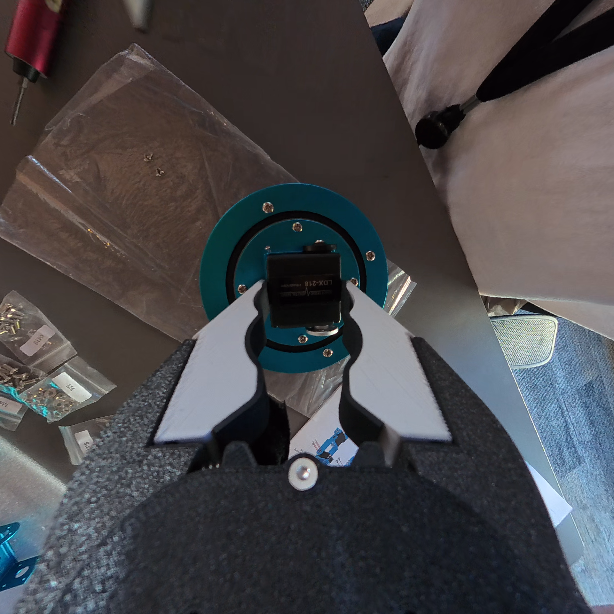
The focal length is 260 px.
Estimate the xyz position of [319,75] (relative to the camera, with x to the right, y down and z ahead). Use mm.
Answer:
(10, -189, 210)

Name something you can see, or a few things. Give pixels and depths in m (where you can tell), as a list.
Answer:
- large clear plastic bag [126,159]
- red screwdriver [31,40]: 0.163 m
- black servo block [304,292]: 0.140 m

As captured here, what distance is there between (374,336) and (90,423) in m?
0.27

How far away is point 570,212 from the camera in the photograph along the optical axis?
167mm

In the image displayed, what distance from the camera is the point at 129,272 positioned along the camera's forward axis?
212mm

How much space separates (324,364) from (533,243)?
0.605ft

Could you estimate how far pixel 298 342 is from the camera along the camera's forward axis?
0.17 meters

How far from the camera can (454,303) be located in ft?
0.90

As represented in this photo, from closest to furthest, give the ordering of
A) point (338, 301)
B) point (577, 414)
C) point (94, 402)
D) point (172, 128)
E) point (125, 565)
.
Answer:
point (125, 565)
point (338, 301)
point (172, 128)
point (94, 402)
point (577, 414)

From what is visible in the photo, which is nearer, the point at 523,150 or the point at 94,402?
the point at 523,150

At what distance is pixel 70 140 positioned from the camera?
0.616 ft

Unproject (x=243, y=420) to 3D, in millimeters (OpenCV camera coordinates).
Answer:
(-17, 30, 68)

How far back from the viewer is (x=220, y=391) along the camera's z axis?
0.240 feet

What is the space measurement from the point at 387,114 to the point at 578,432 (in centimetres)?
208.4

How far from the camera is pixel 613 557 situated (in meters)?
1.73

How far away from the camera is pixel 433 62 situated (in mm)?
207

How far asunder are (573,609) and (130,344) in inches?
10.50

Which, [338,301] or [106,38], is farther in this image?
[106,38]
